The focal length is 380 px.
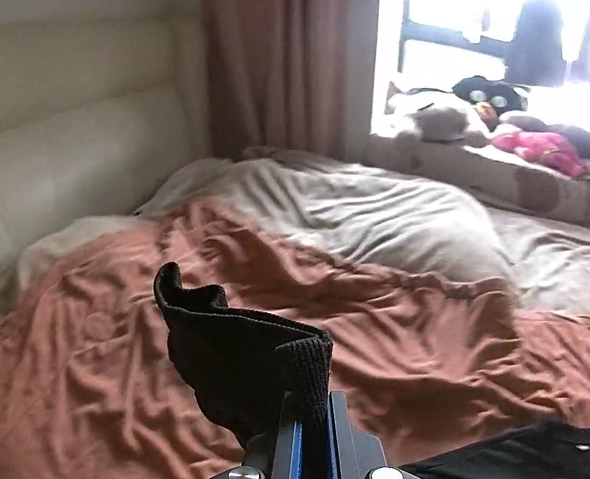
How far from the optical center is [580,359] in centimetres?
55.1

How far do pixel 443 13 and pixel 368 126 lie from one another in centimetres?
106.8

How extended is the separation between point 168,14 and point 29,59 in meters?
0.604

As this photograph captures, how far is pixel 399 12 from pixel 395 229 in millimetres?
1441

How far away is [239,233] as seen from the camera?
77.4cm

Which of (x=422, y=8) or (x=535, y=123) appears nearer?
(x=535, y=123)

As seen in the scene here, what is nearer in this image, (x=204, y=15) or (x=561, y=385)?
(x=561, y=385)

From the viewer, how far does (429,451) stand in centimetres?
42.8

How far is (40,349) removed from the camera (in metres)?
0.423

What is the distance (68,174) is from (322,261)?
640 mm

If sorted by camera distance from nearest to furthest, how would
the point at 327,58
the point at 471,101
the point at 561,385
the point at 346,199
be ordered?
1. the point at 561,385
2. the point at 346,199
3. the point at 327,58
4. the point at 471,101

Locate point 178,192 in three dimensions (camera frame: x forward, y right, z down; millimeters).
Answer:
(1002, -319, -135)

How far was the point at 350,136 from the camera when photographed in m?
1.336

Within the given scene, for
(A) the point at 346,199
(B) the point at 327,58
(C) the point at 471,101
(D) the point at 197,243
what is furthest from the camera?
(C) the point at 471,101

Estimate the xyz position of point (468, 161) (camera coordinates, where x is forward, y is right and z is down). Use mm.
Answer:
(1270, 627, -307)

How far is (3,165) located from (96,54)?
0.426m

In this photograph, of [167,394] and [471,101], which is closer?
[167,394]

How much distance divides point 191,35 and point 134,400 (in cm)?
121.3

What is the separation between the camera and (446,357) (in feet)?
1.887

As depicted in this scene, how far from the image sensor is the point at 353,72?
4.087 feet

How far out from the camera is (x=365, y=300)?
0.696 meters

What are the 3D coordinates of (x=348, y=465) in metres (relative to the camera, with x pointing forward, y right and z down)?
(0.074, 0.012, 0.051)

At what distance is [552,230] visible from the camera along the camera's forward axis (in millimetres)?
1067
